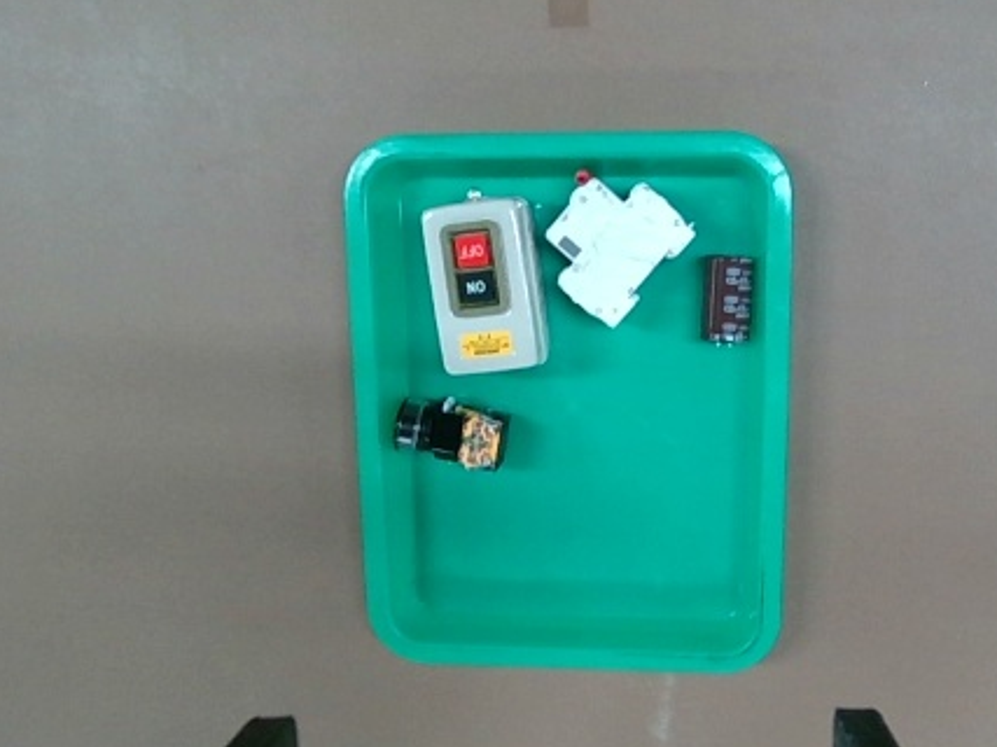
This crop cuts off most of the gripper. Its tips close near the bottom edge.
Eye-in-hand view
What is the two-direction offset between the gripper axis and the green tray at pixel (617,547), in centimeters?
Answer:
right 0.2 cm, down 7.9 cm
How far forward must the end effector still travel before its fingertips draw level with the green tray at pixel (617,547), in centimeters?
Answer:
42.1 cm
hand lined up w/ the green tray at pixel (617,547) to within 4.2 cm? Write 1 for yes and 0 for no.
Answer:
0
